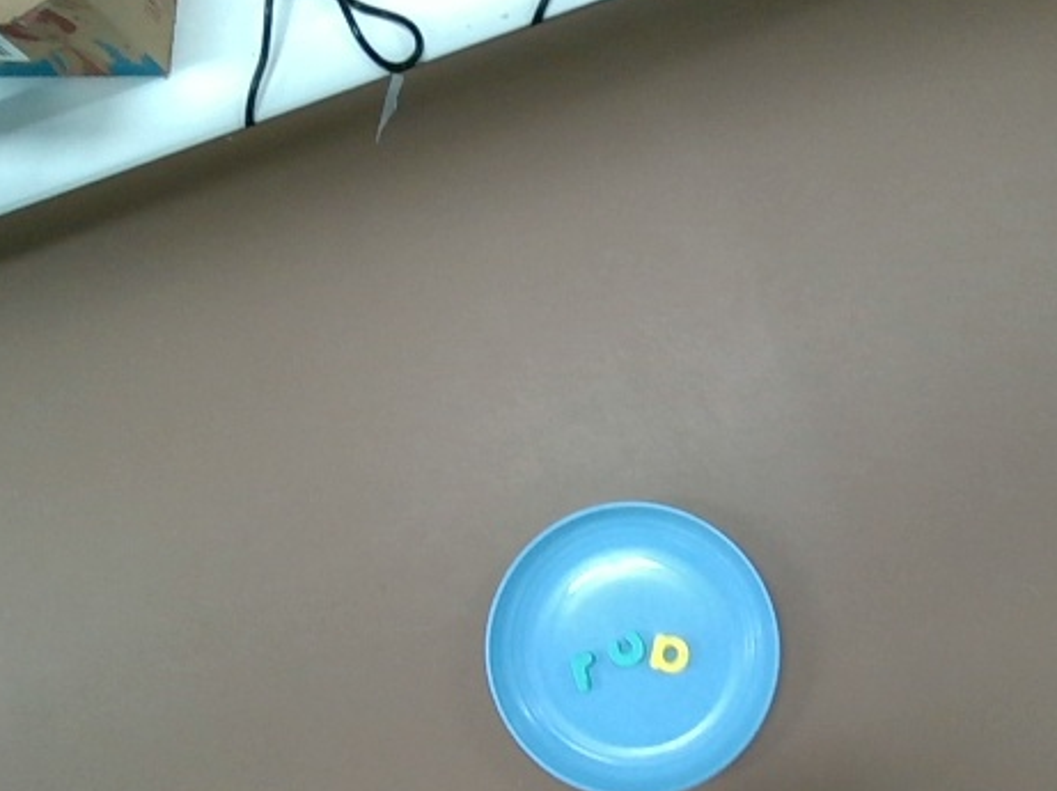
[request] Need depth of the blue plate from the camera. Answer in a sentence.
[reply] The image puts the blue plate at a depth of 61.3 cm.
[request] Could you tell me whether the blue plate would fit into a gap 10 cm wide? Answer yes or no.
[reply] no
